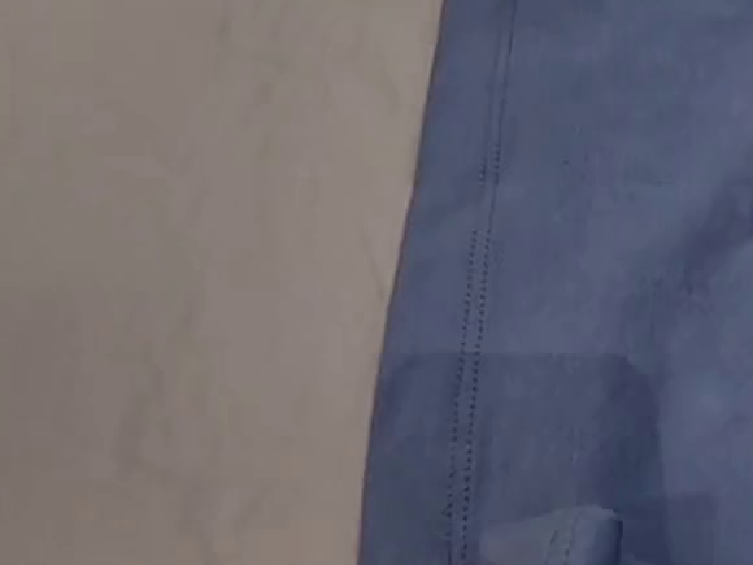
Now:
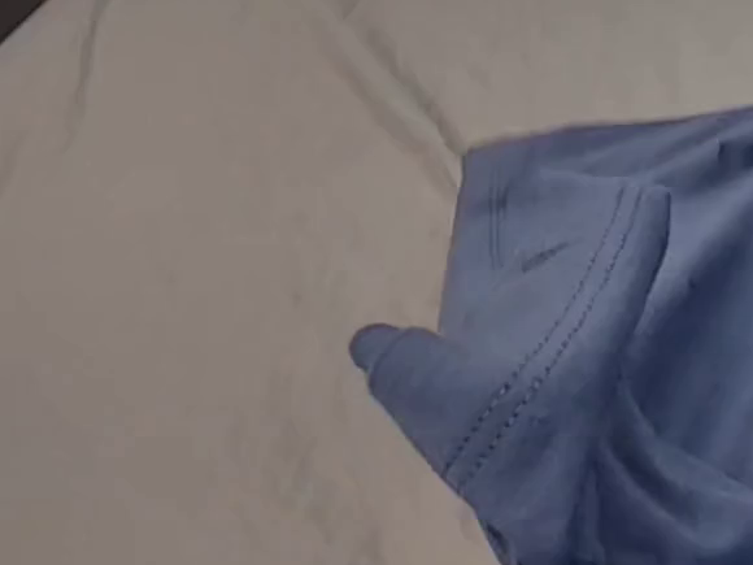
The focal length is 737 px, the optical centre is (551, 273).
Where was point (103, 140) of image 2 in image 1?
out of view
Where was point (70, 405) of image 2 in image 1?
out of view
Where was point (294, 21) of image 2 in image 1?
out of view
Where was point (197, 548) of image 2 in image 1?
[42, 422]
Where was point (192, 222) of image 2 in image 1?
out of view
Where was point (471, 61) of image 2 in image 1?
out of view
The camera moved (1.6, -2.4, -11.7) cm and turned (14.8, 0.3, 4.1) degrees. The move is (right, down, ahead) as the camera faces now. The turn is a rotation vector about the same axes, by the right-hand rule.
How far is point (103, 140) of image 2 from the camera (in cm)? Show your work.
Match in image 1: out of view, so can't triangulate
Depth: about 46.5 cm
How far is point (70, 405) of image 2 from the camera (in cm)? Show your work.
Match in image 1: out of view, so can't triangulate
Depth: about 30.5 cm
